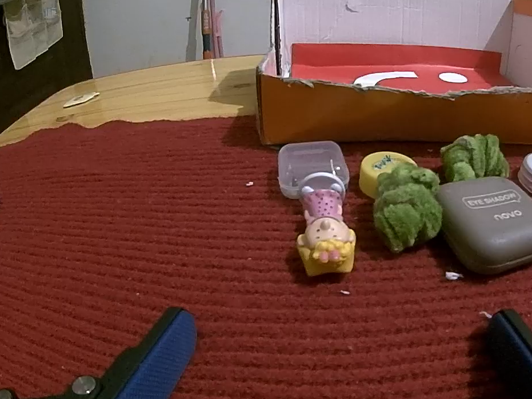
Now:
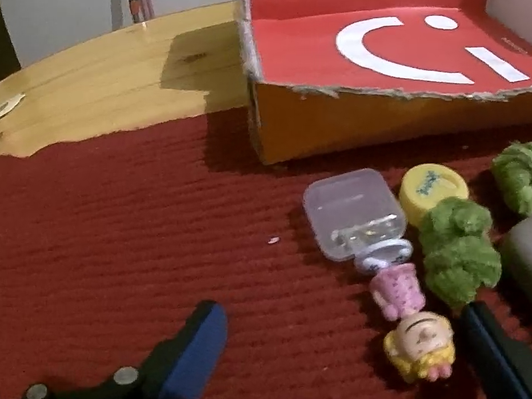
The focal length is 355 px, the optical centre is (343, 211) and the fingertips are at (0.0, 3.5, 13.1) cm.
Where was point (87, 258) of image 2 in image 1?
[118, 181]
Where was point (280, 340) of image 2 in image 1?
[227, 237]
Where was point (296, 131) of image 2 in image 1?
[286, 116]
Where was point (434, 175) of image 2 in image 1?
[390, 158]
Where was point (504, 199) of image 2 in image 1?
[444, 176]
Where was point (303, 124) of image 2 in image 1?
[291, 110]
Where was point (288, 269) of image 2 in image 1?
[253, 200]
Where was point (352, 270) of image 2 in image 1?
[299, 205]
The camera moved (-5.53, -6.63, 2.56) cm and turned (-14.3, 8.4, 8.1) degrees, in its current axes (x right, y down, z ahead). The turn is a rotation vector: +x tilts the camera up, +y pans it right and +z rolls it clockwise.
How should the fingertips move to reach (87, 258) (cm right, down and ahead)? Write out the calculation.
Match in image 1: (118, 181)
Lens distortion: too large to triangulate
Estimated depth: about 14.5 cm
Right of the camera: about -13.0 cm
Down from the camera: about 2.4 cm
From the fingertips = (right, down, depth) - fingertips = (-13.0, 2.4, 14.5) - (0.0, 3.5, 13.1) = (-13.0, -1.1, 1.4) cm
Would the fingertips close on that exact spot? no
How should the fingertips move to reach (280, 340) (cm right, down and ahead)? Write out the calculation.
Match in image 1: (227, 237)
Lens distortion: small
Corrected for the turn = (227, 237) rotated by (14.3, -8.4, -8.1) degrees = (164, 168)
Shift in y = 168 - 340 = -172 px
Pixels from centre = 168 - 211 = -43 px
Depth = (focal length * move down - pixels from centre * move ahead) / shift = (355 * (-6.63) - (-43) * 2.56) / (-172) = (-2353.65 - (-110.08)) / (-172) = -2243.57 / (-172) = 13.0 cm
Right of the camera: about -2.4 cm
Down from the camera: about 5.0 cm
From the fingertips = (right, down, depth) - fingertips = (-2.4, 5.0, 13.0) - (0.0, 3.5, 13.1) = (-2.4, 1.5, -0.1) cm
Would the fingertips close on that exact spot? maybe
